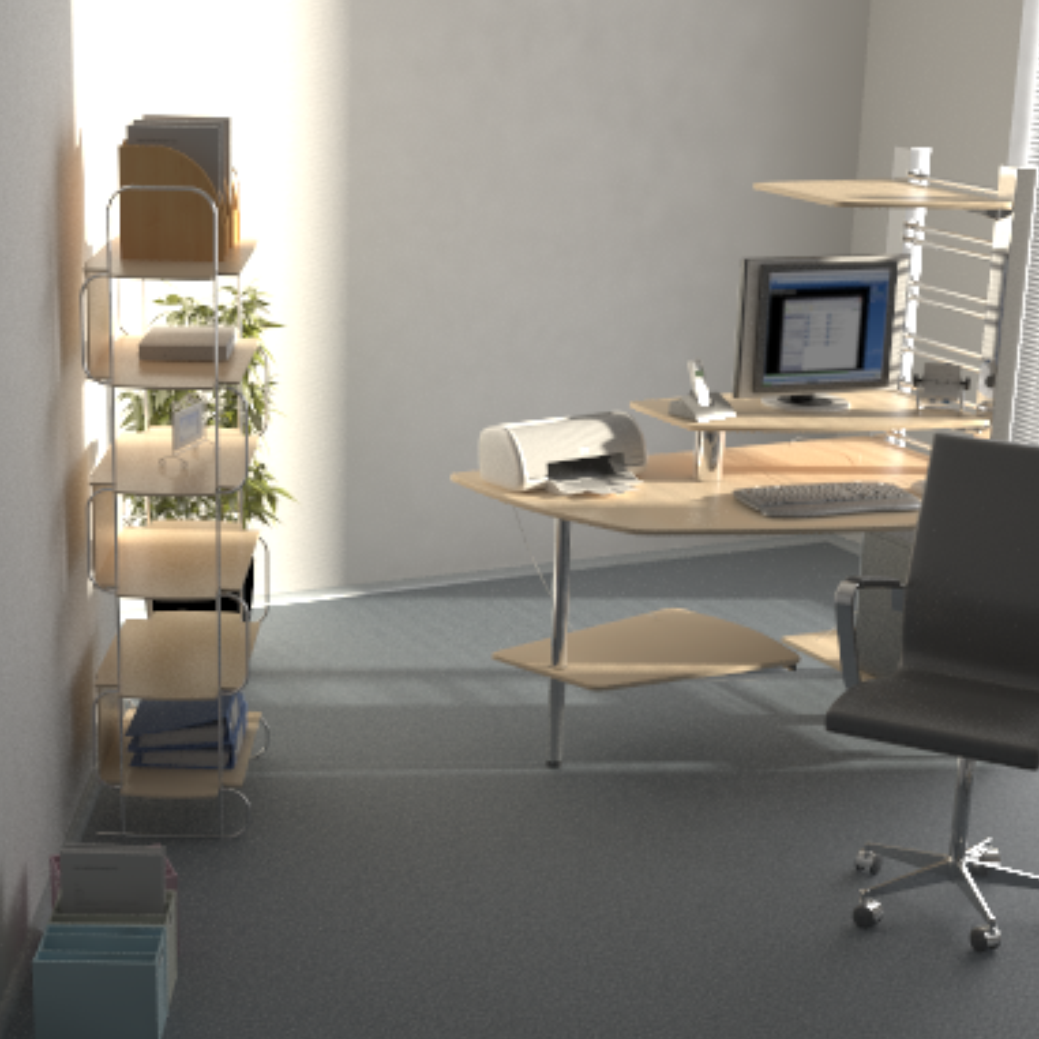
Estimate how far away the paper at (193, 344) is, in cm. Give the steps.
Endpoints: (139, 344), (234, 343)
Actual span ≈ 23.4 cm
Span in the image = √((234 - 139)² + (344 - 343)²) = 95 px
Focal length ≈ 2420 px
Depth = focal length · actual span / span in the image = 2420 · 23.4 / 95 = 596.1 cm
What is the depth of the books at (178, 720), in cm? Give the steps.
Endpoints: (126, 723), (243, 724)
Actual span ≈ 29.7 cm
Span in the image = √((243 - 126)² + (724 - 723)²) = 117 px
Depth = focal length · actual span / span in the image = 2420 · 29.7 / 117 = 614.3 cm
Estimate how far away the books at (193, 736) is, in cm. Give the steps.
Endpoints: (124, 731), (244, 731)
Actual span ≈ 30.4 cm
Span in the image = 244 - 124 = 120 px
Depth = focal length · actual span / span in the image = 2420 · 30.4 / 120 = 613.1 cm
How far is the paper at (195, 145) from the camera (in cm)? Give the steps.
Endpoints: (133, 122), (227, 186)
Actual span ≈ 27.8 cm
Span in the image = √((227 - 133)² + (186 - 122)²) = 114 px
Depth = focal length · actual span / span in the image = 2420 · 27.8 / 114 = 590.1 cm
